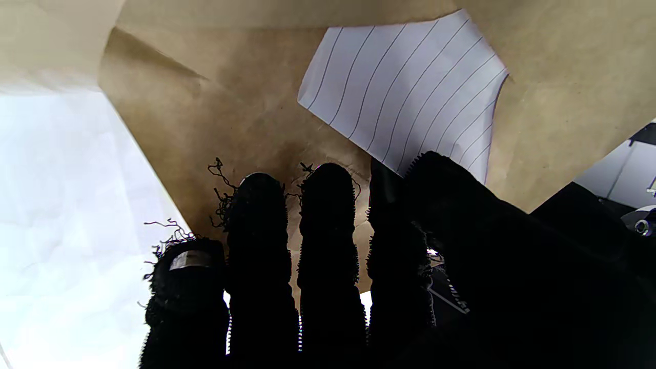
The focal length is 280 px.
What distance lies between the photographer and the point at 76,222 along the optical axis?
36.2 centimetres

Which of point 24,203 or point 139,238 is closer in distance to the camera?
point 24,203

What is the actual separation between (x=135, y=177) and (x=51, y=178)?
8.6 centimetres

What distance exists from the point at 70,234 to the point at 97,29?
0.846 feet

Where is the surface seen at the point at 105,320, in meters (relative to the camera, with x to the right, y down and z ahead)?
(-0.327, 0.204, 0.417)

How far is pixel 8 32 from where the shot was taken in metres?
0.282

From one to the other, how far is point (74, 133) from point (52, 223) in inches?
4.66

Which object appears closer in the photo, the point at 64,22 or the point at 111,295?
the point at 64,22

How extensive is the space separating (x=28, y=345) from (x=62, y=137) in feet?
0.960

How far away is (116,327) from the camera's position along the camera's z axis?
1.405 ft

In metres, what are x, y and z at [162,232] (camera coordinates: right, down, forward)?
(-0.246, 0.074, 0.427)

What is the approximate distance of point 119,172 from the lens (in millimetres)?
373

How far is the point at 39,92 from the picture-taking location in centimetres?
30.8

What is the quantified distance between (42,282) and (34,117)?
213 millimetres

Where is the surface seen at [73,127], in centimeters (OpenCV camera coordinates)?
(-30.1, -6.9, 33.3)

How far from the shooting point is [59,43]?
1.001 feet

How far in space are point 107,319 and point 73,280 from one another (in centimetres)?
8.5

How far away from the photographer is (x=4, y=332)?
0.352 metres

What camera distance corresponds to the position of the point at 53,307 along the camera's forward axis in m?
0.374

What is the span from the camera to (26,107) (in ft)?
1.004

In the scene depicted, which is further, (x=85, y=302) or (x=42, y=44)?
(x=85, y=302)
